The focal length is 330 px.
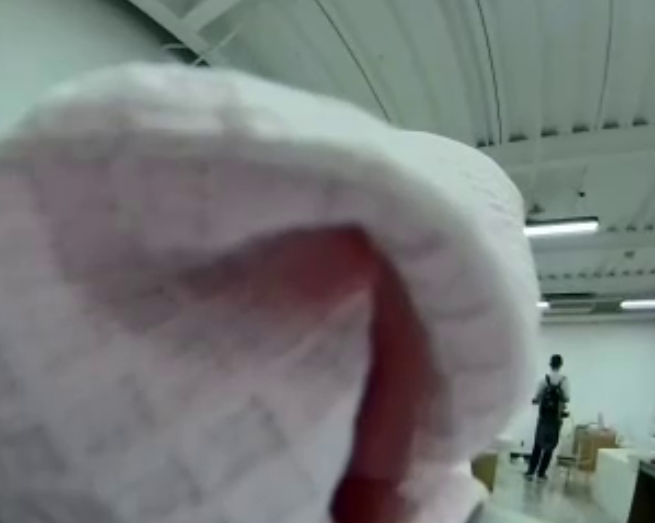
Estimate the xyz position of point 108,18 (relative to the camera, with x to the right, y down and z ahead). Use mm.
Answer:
(-864, -1172, 1122)

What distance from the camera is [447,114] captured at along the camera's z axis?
2.243 metres

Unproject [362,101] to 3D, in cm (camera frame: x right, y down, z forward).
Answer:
(26.7, -100.4, 214.9)

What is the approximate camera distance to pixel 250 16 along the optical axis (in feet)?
4.927

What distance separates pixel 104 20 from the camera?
1104 mm

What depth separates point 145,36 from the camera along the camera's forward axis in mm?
1304

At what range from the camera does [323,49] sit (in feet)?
5.767

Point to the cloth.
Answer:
(200, 381)

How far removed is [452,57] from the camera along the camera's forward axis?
1.811m

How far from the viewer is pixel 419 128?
2.377 m

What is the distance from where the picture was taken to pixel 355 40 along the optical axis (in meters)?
1.712
